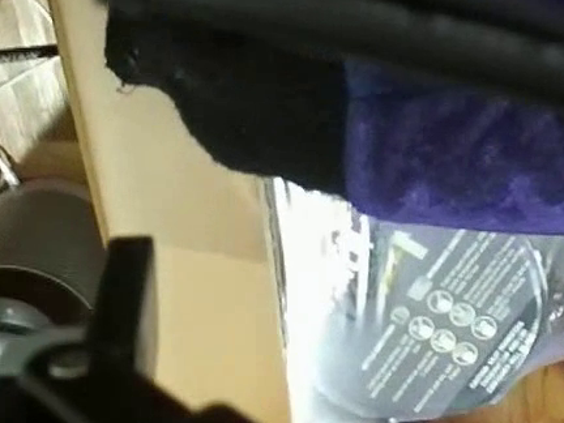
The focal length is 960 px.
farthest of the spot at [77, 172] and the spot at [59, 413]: the spot at [77, 172]
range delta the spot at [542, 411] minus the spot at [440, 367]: 1.079 metres
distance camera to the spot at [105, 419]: 0.105 metres
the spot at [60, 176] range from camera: 1.280 metres
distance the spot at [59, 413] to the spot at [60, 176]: 1.206 metres
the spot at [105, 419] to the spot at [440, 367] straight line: 0.283 metres
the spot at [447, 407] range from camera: 0.382 metres
